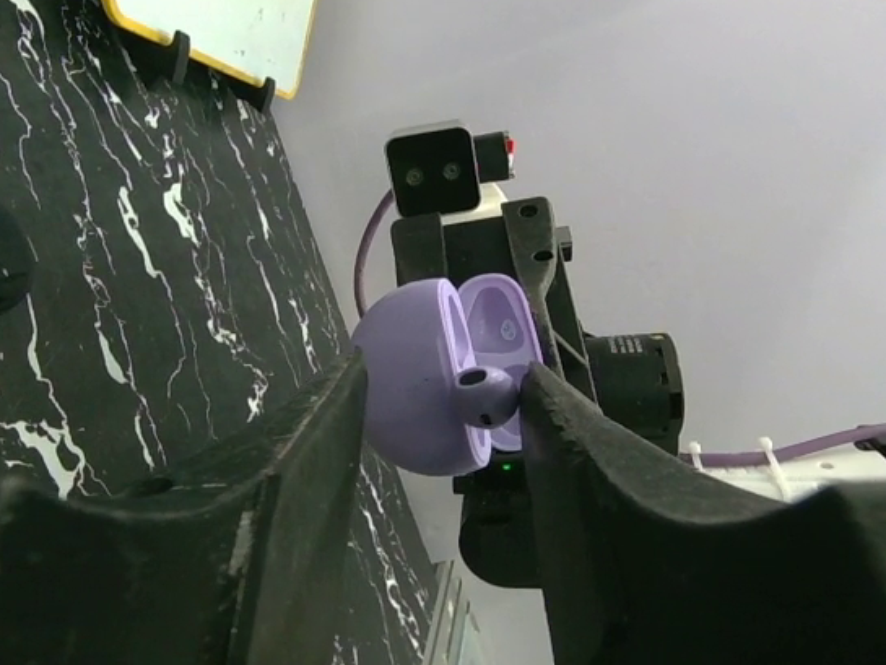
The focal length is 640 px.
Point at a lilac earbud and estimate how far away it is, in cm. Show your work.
Pixel: (485, 394)
Endpoints: (485, 366), (485, 428)
Span in pixels = 428 - 366 = 62 px
Actual span ≈ 1.4 cm
Distance = focal length · actual span / span in pixels = 640 · 1.4 / 62 = 14.5 cm
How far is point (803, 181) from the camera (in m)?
0.609
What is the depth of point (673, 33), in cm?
61.2
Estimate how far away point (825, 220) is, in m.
0.610
